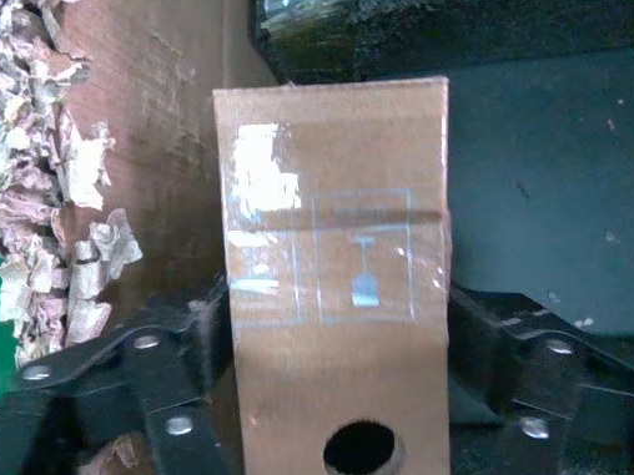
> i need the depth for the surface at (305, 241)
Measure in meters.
0.137
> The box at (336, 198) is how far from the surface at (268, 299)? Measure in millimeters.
31
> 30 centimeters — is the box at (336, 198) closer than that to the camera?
yep
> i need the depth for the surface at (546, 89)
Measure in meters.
0.318
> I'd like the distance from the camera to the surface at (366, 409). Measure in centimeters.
13.9
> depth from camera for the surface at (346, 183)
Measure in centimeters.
13.6
